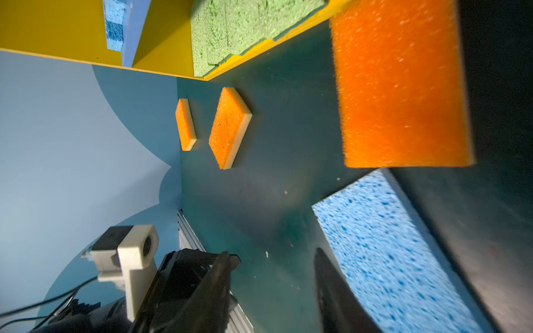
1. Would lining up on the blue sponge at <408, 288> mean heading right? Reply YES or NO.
YES.
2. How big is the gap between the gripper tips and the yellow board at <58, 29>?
384 millimetres.
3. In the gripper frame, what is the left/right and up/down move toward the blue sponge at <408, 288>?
Right 97 millimetres, down 48 millimetres.
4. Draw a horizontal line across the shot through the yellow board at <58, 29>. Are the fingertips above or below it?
Below.
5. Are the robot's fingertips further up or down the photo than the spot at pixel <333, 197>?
Down.
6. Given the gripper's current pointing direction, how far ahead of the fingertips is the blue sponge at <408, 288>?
13 millimetres.
